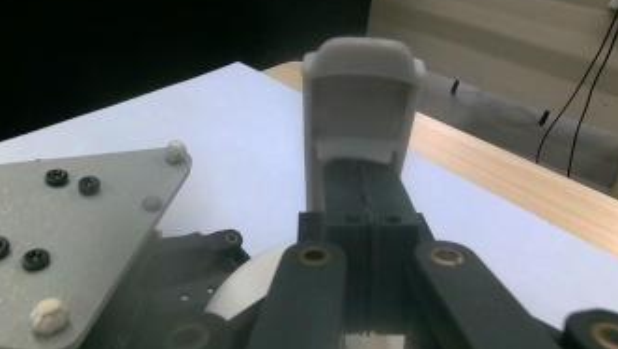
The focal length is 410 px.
> Could you tell me how far apart the spot at pixel (559, 99) and the spot at pixel (27, 43) really are? (in mm) Roughly is fine.
1382mm
> How far does the spot at pixel (559, 99) lie from the point of view of this shot? (in mm) Roughly is fine.
1262mm
> Estimate depth: the spot at pixel (27, 43). (in mm) Roughly is fine.
589mm
> Roughly how far is the spot at pixel (590, 230) from the spot at pixel (366, 0) in the actual scene? (in mm) Roughly is fine.
1041mm
> Is the spot at pixel (215, 181) more in the foreground than the spot at pixel (155, 27)? Answer yes or no.
yes
